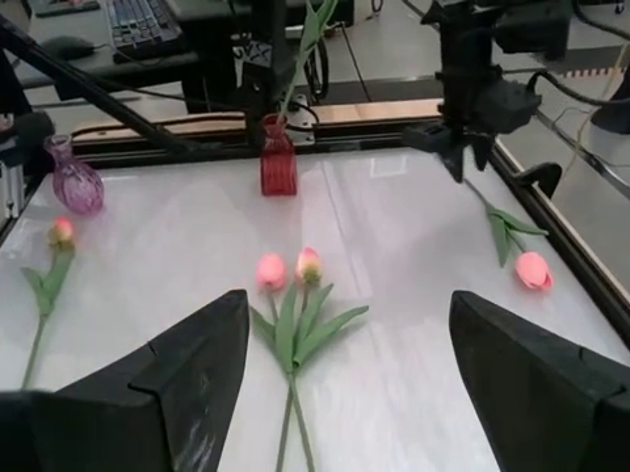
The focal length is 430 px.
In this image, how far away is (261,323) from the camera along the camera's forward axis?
0.46 metres

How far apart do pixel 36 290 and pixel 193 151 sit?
1.059 ft

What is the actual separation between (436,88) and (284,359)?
9.605 feet

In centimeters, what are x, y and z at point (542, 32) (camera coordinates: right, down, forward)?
(23.4, -21.0, 43.3)

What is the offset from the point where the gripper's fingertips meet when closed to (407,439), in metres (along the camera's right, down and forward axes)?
(0.072, 0.161, 0.261)

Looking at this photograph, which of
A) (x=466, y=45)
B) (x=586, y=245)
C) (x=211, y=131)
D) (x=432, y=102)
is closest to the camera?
(x=466, y=45)

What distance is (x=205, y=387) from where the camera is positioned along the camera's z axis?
74 mm

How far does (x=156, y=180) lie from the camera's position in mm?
680

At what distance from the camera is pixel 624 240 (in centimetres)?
188.3

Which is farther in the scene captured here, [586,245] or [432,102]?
[432,102]

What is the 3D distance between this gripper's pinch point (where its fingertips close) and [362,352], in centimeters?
34.6

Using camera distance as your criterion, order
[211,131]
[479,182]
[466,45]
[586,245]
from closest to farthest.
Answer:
[466,45] < [586,245] < [479,182] < [211,131]

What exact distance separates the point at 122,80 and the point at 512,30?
0.75m

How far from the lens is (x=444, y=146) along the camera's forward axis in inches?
20.00

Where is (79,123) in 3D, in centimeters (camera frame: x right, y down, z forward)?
(-45.5, -21.7, 80.8)

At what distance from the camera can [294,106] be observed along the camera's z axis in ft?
2.50

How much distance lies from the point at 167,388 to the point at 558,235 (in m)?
0.59

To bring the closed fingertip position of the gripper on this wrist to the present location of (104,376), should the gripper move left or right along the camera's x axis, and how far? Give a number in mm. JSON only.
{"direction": "left", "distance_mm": 41}

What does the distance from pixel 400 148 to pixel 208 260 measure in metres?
0.40

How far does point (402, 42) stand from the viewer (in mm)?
3737

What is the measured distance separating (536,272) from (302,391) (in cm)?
30.1

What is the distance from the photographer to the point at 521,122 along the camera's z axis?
0.49 m

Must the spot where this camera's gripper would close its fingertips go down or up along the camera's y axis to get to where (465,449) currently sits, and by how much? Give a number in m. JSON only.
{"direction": "down", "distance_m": 0.165}

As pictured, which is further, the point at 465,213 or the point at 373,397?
the point at 465,213

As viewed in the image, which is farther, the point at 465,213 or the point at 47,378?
the point at 465,213

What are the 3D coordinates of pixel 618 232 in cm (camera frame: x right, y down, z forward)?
(138.6, -1.5, 192.1)

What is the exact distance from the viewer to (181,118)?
823 millimetres
